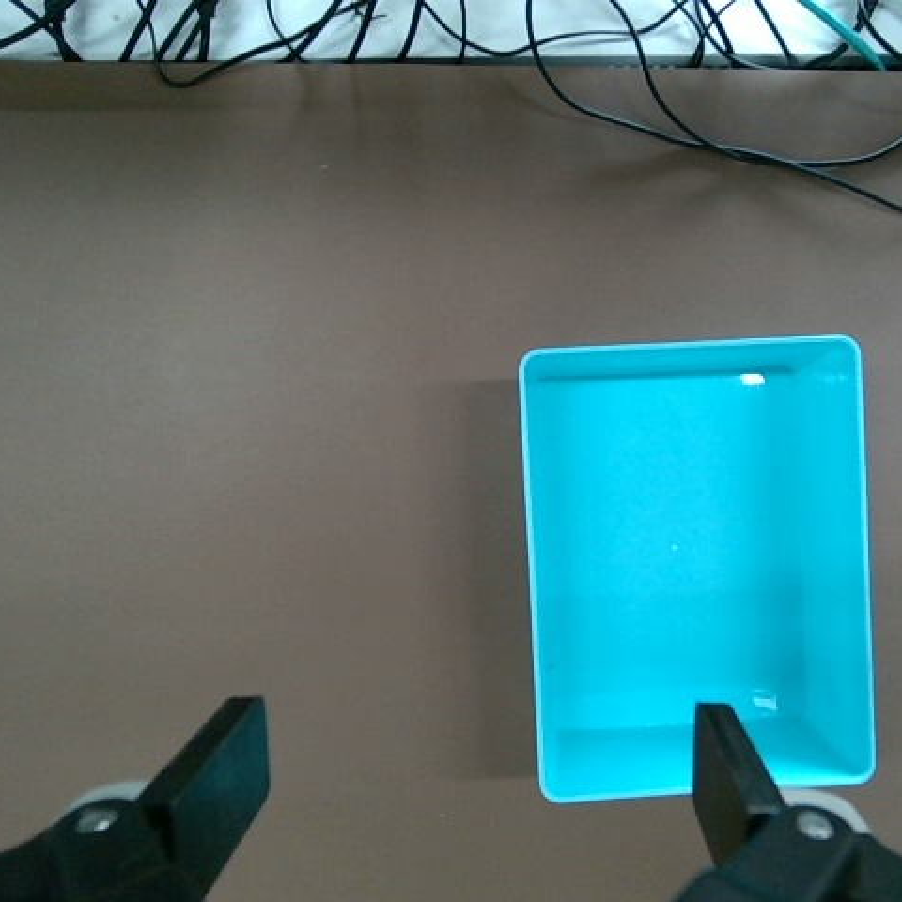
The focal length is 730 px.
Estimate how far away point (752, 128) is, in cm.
61.1
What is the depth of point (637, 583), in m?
0.610
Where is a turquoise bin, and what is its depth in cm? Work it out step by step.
Location: (699, 506)
Edges: (531, 576), (867, 560)
Apparent size = √((867 − 531)² + (576 − 560)²) = 336 px
Actual size ≈ 25.9 cm
Depth = focal length × actual size ÷ apparent size = 730 × 25.9 ÷ 336 = 56.3 cm
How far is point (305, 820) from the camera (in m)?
0.607
